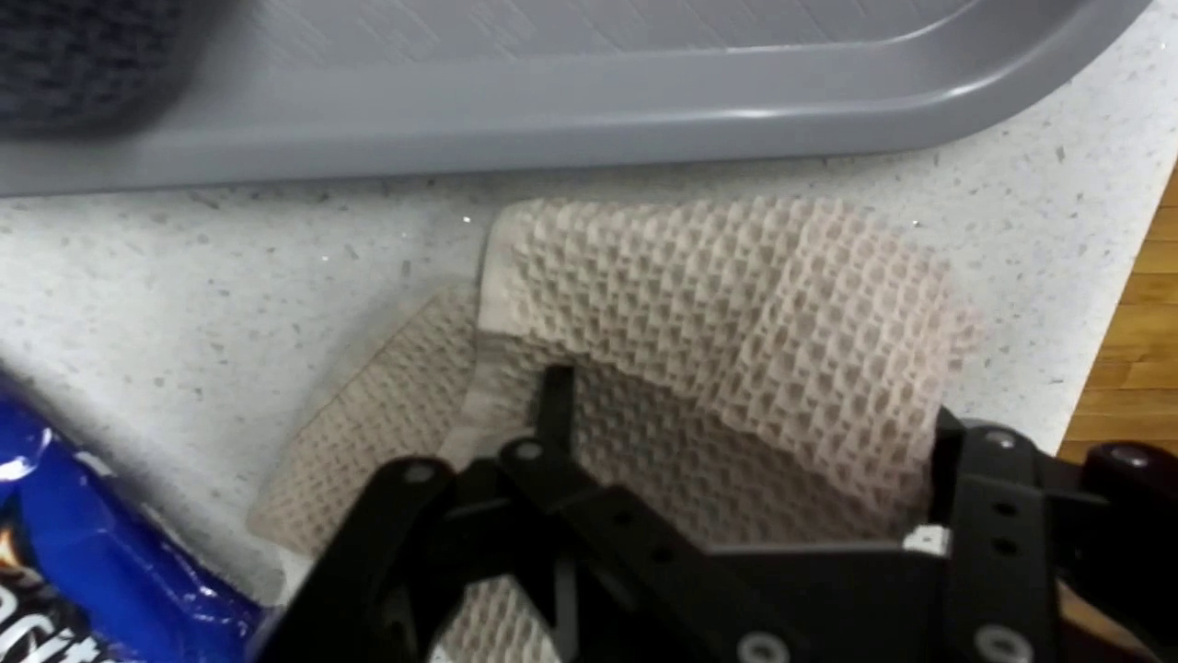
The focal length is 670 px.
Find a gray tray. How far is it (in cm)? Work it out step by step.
Location: (341, 88)
Opposite edges: (175, 94), (1102, 49)
Span in pixels = √((1102 - 175)² + (94 - 49)²) = 928 px
True span ≈ 18.9 cm
Distance from the camera = focal length · true span / span in pixels = 670 · 18.9 / 928 = 13.6 cm
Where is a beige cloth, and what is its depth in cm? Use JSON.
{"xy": [758, 325], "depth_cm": 13.8}
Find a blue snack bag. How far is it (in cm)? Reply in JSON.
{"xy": [112, 599], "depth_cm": 17.5}
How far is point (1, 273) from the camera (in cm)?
16.9
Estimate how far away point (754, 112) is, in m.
0.139
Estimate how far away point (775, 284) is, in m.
0.139
